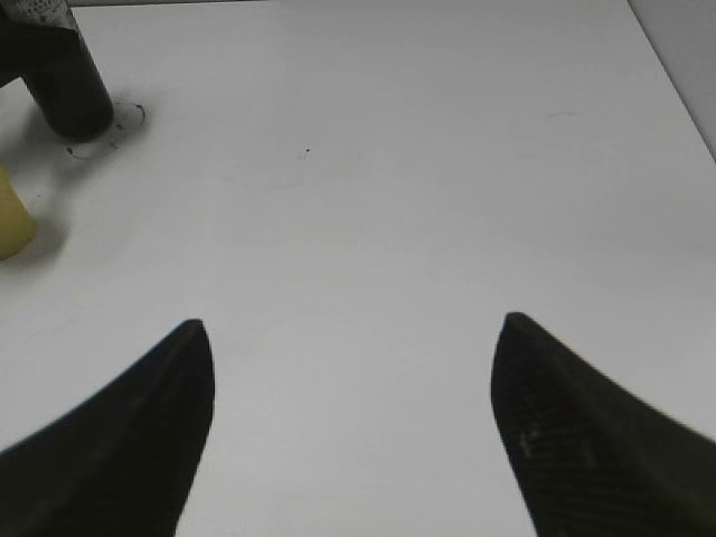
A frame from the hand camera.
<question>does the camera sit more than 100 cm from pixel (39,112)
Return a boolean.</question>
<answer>false</answer>
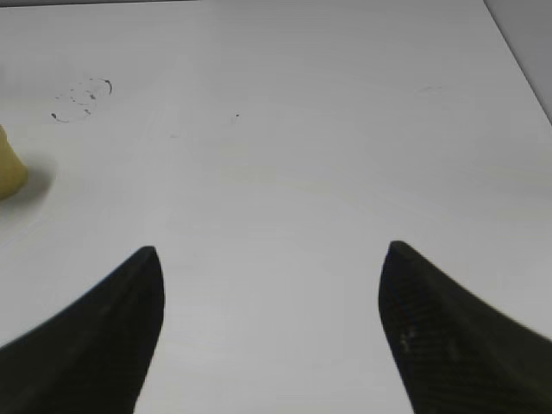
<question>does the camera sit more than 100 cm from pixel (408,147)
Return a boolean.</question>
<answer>false</answer>
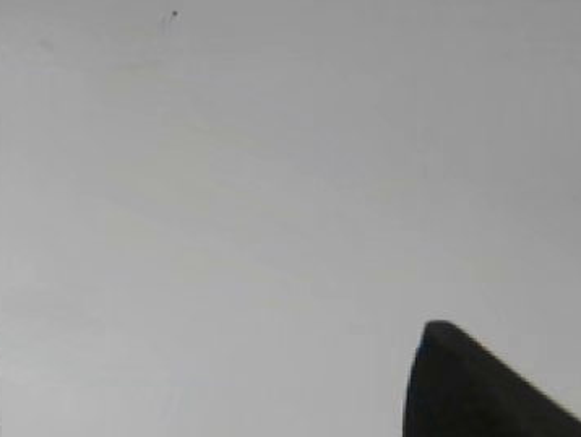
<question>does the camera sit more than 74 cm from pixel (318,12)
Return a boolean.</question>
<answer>false</answer>
